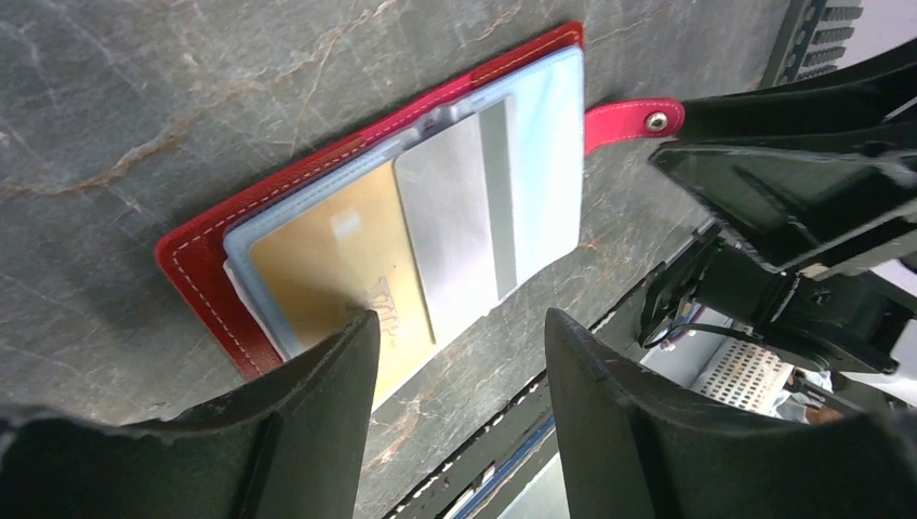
What's the distance from the claw tips to the pale grey credit card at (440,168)?
(1) 4.8 centimetres
(2) 2.4 centimetres
(1) 4.8 centimetres
